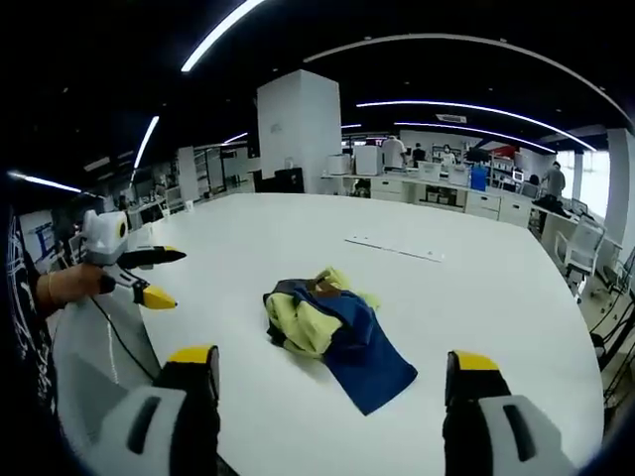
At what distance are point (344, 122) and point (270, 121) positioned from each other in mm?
3625

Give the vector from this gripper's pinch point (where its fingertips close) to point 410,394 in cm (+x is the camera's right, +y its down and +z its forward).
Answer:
(8.7, 11.5, 7.1)

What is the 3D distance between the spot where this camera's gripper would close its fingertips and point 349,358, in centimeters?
15.8

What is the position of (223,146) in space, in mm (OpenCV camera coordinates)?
(-3295, -3397, 5301)

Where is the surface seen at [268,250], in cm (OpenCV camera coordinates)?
(-17.8, -1.2, 59.6)

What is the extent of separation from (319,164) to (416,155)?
11.640 feet

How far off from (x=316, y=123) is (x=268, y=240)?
277.5cm

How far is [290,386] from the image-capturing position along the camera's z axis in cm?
22.2

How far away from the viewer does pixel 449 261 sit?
48.3 cm

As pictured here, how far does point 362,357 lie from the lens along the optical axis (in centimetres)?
25.9

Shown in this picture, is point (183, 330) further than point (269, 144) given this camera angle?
No

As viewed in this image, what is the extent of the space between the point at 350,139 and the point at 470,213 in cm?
503.4

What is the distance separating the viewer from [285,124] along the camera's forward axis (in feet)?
8.643

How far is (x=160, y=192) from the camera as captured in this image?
3.839m

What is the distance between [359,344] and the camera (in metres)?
0.250

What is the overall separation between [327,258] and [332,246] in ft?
0.253

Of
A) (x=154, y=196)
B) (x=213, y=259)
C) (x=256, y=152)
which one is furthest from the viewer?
(x=154, y=196)

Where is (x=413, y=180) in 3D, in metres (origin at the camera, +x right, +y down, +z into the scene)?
(0.952, -0.833, 2.124)

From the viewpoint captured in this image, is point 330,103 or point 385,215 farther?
point 330,103

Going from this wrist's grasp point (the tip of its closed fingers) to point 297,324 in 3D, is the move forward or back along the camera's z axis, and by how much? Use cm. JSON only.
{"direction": "forward", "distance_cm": 13.8}

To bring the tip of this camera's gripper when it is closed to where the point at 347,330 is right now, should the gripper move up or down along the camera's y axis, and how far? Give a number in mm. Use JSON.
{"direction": "down", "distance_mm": 46}

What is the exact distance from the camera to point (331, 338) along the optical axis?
262 millimetres

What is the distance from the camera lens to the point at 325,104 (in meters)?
2.724

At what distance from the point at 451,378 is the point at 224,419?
24.8 cm

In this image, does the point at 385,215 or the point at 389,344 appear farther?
the point at 385,215

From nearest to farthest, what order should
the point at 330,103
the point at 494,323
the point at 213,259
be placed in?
the point at 494,323, the point at 213,259, the point at 330,103

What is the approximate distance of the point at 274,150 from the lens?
2.905 metres
